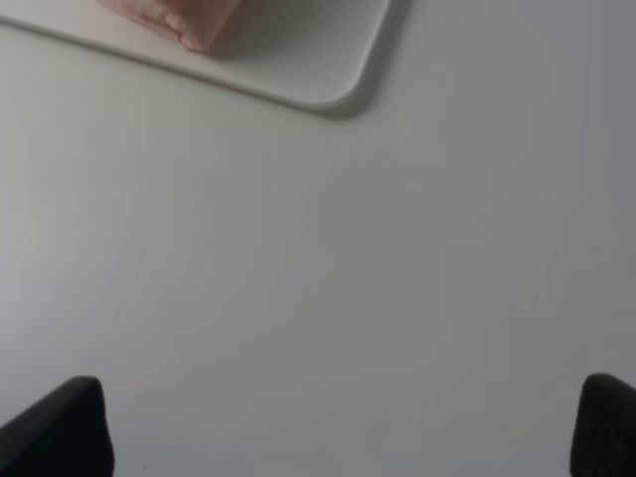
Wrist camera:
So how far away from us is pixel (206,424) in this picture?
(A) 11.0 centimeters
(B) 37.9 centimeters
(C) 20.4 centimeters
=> B
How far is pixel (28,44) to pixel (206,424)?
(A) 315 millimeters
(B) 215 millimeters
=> A
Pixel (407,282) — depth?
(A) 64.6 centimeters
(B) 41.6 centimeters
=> B
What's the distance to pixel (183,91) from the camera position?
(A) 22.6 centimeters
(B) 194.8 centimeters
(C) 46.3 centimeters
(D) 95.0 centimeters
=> C
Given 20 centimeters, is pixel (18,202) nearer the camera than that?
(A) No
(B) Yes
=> A
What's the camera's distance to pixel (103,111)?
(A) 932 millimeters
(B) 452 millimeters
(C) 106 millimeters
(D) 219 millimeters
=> B
